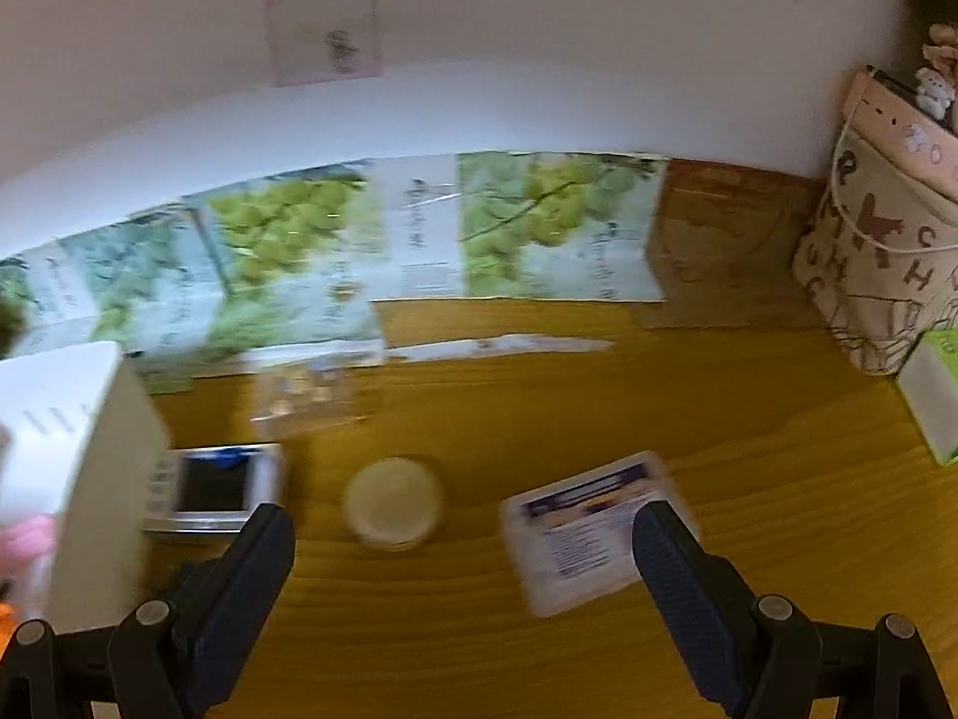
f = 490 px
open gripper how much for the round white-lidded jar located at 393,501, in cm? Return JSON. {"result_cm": 5.6}
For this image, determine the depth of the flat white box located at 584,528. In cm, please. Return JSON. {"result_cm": 21.5}
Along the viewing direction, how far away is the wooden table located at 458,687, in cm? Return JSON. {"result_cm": 19.8}
